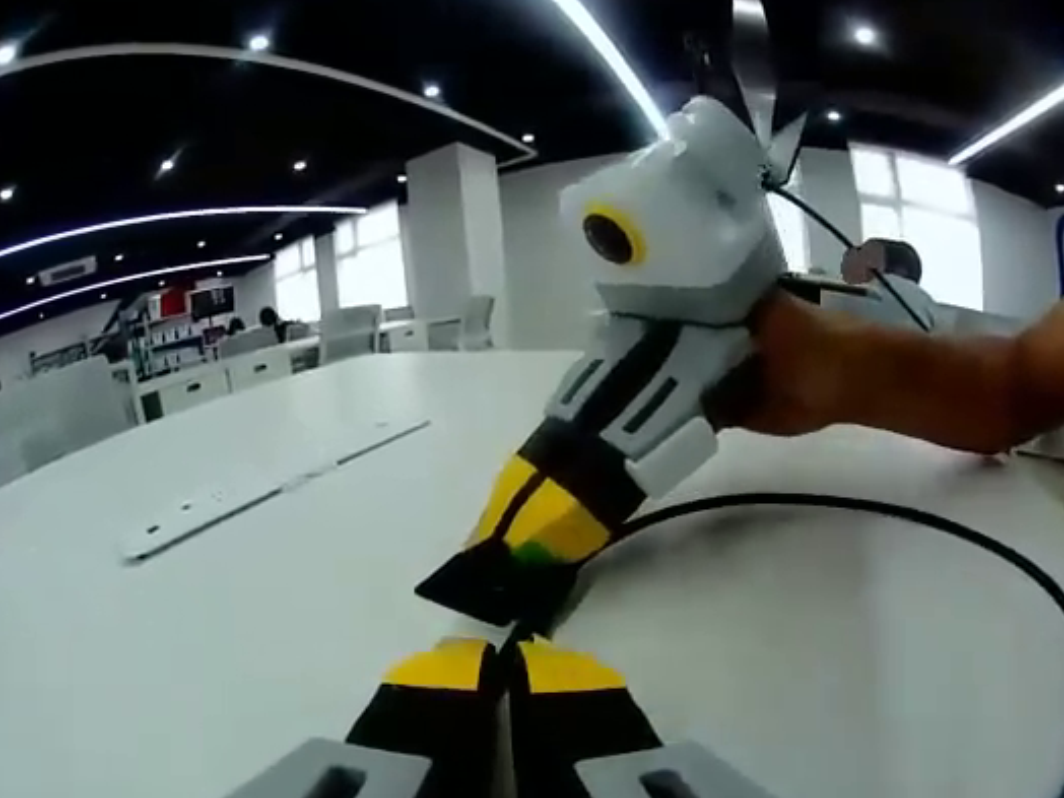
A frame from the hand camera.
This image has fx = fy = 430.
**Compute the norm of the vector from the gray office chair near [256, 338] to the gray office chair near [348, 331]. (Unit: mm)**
1774 millimetres.

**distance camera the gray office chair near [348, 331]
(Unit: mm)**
2483 millimetres.

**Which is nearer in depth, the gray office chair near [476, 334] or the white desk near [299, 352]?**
The white desk.

